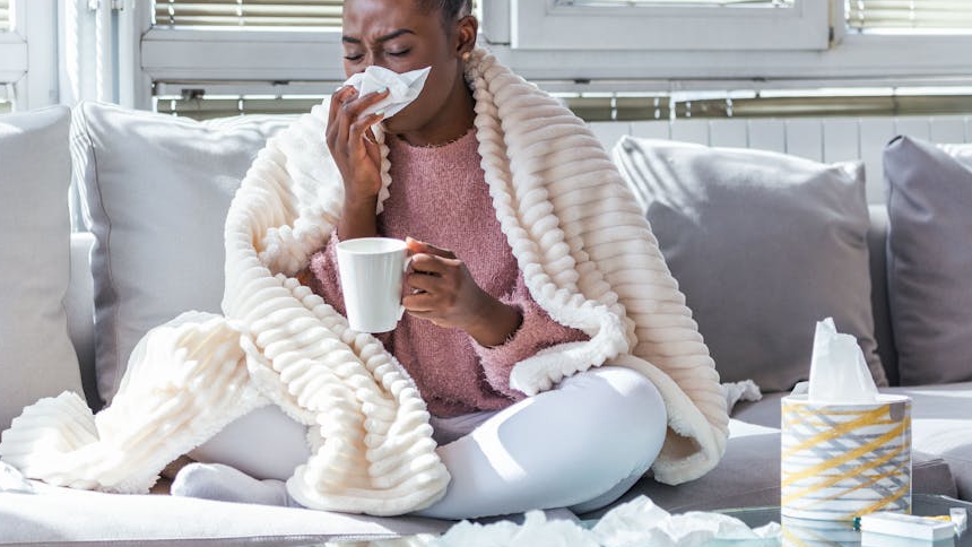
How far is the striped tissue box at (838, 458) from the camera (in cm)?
312.5
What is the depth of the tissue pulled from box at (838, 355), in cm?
313.8
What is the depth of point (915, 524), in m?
3.105
